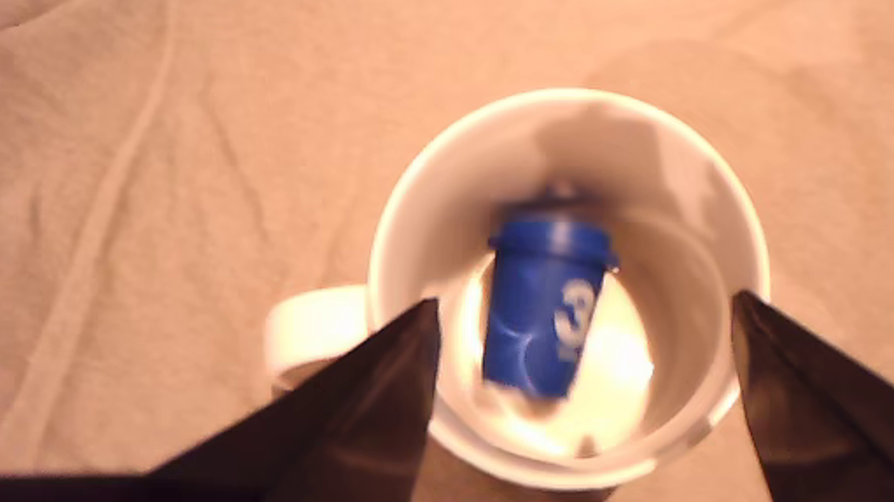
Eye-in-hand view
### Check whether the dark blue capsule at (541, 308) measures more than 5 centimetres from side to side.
no

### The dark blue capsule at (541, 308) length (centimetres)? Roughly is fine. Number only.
4

